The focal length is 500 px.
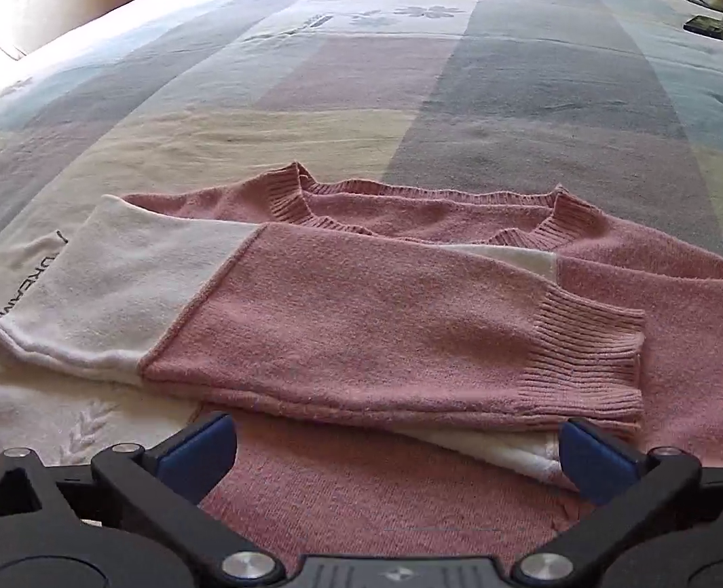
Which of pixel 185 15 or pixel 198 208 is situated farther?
pixel 185 15

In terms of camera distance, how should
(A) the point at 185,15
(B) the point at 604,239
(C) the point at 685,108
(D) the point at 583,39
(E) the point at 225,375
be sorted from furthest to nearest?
(A) the point at 185,15 > (D) the point at 583,39 > (C) the point at 685,108 > (B) the point at 604,239 > (E) the point at 225,375

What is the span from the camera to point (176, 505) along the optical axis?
0.07 meters

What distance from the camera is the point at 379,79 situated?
1.654 feet

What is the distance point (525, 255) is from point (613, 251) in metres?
0.06

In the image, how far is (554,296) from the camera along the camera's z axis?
0.777 feet

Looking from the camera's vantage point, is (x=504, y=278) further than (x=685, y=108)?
No

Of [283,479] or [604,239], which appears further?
[604,239]

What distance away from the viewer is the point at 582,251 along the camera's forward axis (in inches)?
10.43

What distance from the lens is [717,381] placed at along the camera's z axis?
0.631 ft

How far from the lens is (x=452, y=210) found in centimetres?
31.4

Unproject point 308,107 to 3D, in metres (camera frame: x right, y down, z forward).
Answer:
(-0.053, -0.180, 0.468)

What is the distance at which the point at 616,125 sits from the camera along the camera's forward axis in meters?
0.39

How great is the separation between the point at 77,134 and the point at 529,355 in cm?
57.1

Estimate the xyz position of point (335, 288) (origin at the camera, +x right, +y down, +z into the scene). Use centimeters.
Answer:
(-1.4, -0.3, 26.3)

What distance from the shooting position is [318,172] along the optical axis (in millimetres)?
376

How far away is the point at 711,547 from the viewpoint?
49mm

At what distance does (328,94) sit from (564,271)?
331mm

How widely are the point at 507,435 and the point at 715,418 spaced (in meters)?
0.10

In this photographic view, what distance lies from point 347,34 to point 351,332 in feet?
1.78

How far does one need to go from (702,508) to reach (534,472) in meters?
0.11

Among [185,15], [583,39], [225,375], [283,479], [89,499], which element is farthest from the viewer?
[185,15]

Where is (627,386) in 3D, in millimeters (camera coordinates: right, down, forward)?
(113, 40, 193)
